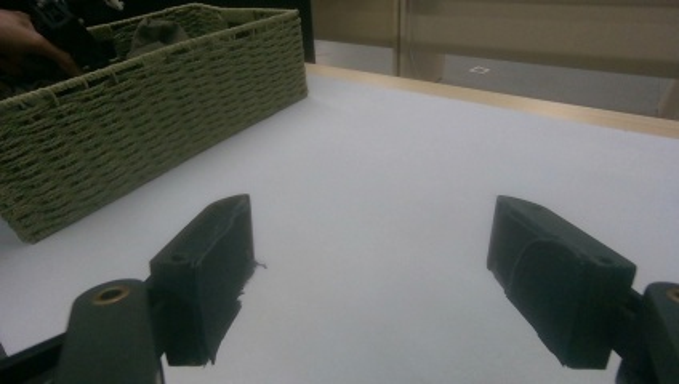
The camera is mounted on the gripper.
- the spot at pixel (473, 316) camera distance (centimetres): 22.1
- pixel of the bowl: not in frame
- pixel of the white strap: not visible
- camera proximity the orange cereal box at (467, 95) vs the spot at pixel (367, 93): can't see any orange cereal box
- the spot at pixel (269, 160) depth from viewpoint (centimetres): 39.0
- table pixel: (417, 160)
